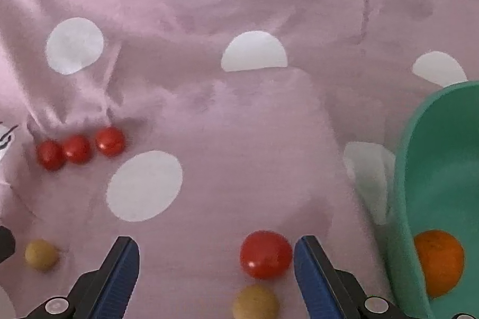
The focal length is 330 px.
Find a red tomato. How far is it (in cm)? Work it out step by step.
Position in the image: (266, 252)
Edge pixels: (266, 230), (266, 278)
Size in pixels = 278 - 230 = 48 px
Physical size: about 2.9 cm
Depth = focal length * physical size / size in pixels = 330 * 2.9 / 48 = 19.9 cm
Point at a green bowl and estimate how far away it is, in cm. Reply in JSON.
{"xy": [472, 135], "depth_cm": 18.6}
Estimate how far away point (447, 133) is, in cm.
18.4
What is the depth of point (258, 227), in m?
0.219
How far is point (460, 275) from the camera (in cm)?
13.9
